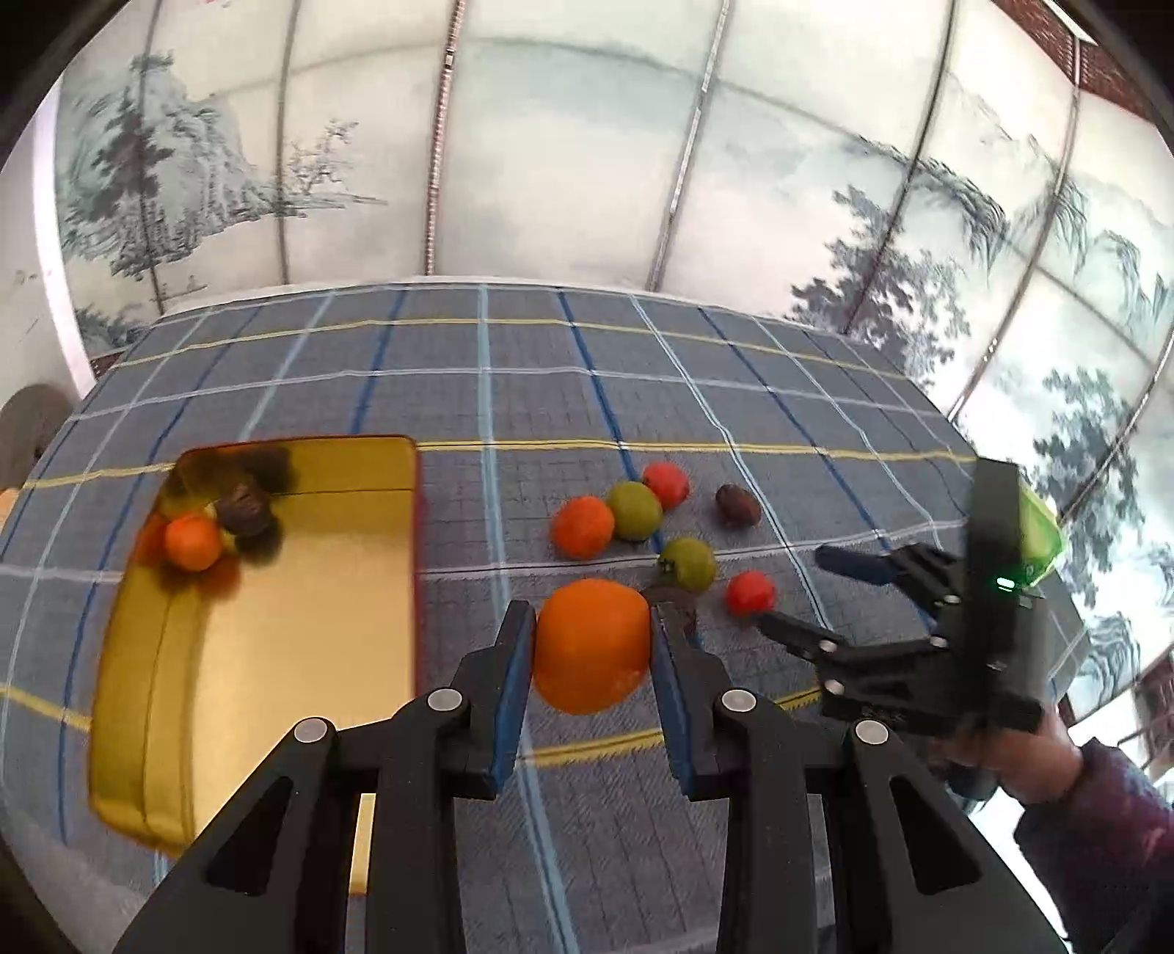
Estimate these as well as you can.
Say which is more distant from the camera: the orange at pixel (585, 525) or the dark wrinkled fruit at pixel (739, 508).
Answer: the dark wrinkled fruit
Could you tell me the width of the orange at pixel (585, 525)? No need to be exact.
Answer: approximately 3 cm
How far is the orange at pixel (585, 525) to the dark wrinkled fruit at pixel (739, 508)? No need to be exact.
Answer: approximately 11 cm
